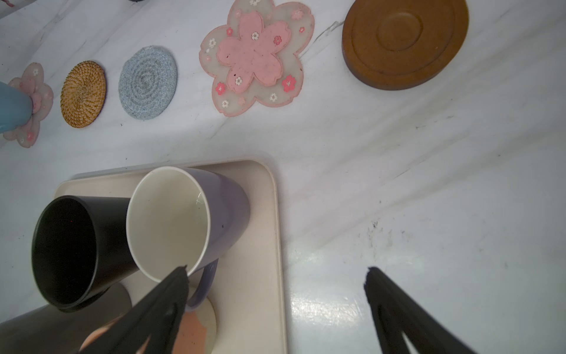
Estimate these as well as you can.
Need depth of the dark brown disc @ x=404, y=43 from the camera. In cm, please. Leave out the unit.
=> 19.5
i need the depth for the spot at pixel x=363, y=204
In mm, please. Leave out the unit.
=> 201
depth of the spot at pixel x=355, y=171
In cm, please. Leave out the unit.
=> 20.5
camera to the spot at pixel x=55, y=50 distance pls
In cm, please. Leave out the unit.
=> 37.6
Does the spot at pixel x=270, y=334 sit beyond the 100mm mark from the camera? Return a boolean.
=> true
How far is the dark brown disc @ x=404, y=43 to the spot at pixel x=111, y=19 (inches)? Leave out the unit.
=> 17.6
